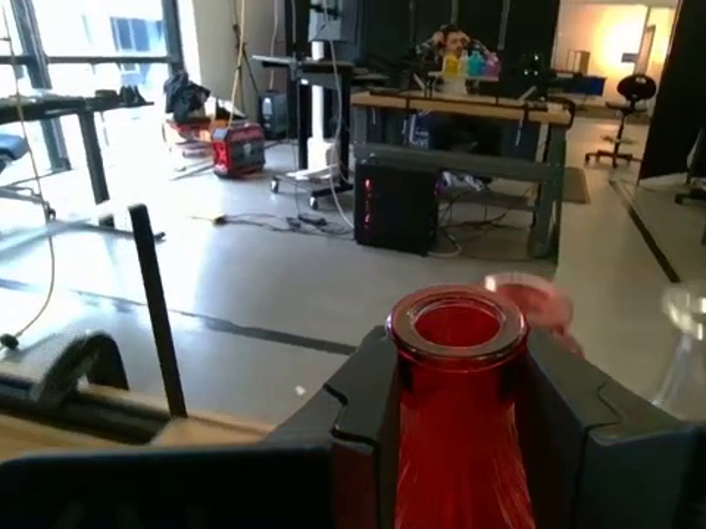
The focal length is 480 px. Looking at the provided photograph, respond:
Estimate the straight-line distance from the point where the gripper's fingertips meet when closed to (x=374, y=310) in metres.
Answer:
2.14

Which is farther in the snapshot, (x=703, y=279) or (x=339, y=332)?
(x=703, y=279)

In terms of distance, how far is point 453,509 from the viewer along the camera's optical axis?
0.338 ft

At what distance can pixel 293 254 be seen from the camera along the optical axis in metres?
2.81

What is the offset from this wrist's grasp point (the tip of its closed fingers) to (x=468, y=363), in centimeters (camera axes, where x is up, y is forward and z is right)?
(0.0, -1.8, -0.1)

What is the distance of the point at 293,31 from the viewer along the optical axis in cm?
358.5

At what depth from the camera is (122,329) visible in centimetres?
209.3

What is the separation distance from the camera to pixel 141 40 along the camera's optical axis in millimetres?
4571

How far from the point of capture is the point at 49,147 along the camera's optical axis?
3.68 metres

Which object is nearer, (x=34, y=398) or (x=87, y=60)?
(x=34, y=398)

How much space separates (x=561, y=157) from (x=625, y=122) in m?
3.62

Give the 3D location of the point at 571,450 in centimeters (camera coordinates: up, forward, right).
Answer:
(-2.6, 6.2, 3.0)

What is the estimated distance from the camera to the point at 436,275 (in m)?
2.56

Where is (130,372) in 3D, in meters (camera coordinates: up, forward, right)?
(-0.394, 1.831, -0.804)

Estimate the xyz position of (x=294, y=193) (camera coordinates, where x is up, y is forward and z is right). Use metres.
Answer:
(0.555, 3.799, -0.439)

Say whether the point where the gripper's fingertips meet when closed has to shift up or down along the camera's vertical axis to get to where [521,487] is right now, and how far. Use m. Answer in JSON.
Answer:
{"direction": "down", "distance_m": 0.030}

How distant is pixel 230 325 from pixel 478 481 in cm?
210.2

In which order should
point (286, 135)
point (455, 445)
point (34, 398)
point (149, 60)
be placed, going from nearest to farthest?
1. point (455, 445)
2. point (34, 398)
3. point (149, 60)
4. point (286, 135)

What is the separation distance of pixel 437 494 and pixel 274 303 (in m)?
2.23

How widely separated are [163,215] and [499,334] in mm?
3526

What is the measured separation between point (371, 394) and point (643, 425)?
1.47 inches

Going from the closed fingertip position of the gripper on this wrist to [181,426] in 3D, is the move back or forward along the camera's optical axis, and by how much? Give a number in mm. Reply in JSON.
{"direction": "forward", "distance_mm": 182}

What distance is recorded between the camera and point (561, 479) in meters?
0.07

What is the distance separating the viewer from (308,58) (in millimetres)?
3473

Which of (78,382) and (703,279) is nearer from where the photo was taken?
(78,382)

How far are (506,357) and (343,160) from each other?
3569 millimetres

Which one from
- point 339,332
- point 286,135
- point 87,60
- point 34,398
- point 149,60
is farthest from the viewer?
point 286,135
